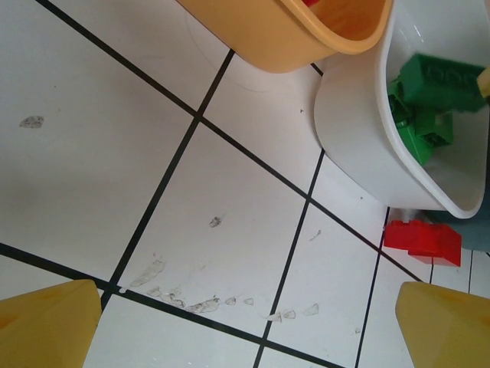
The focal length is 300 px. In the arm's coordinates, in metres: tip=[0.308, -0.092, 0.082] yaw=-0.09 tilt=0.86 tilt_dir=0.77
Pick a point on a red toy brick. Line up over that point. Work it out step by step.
Red toy brick: pixel (423, 239)
Where the gripper would land: (158, 271)
Error right in the picture ≈ 0.215 m
Error up in the picture ≈ 0.013 m
Picture right, in the arm's axes = (cos(yaw), sin(yaw)) = (cos(-0.09), sin(-0.09)) = (0.996, -0.090)
Picture up, in the arm's axes = (-sin(yaw), cos(yaw)) = (0.090, 0.996)
Move = error right × picture right + error up × picture up = 0.215 × (0.996, -0.090) + 0.013 × (0.090, 0.996) = (0.215, -0.006) m
New position = tip + move = (0.308, -0.092) + (0.215, -0.006) = (0.523, -0.098) m
Length of the move = √(0.215² + (-0.006)²) = 0.215 m
Lined up before the move (within 0.02 m)? 0.215 ≥ 0.02, so no
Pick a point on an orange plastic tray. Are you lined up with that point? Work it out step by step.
Orange plastic tray: pixel (268, 46)
Where the gripper would land: (158, 271)
Error right in the picture ≈ 0.045 m
Error up in the picture ≈ 0.124 m
Picture right, in the arm's axes = (cos(yaw), sin(yaw)) = (cos(-0.09), sin(-0.09)) = (0.996, -0.090)
Picture up, in the arm's axes = (-sin(yaw), cos(yaw)) = (0.090, 0.996)
Move = error right × picture right + error up × picture up = 0.045 × (0.996, -0.090) + 0.124 × (0.090, 0.996) = (0.056, 0.119) m
New position = tip + move = (0.308, -0.092) + (0.056, 0.119) = (0.364, 0.027) m
Length of the move = √(0.056² + 0.119²) = 0.132 m
Lined up (within 0.02 m)? 0.132 ≥ 0.02, so no
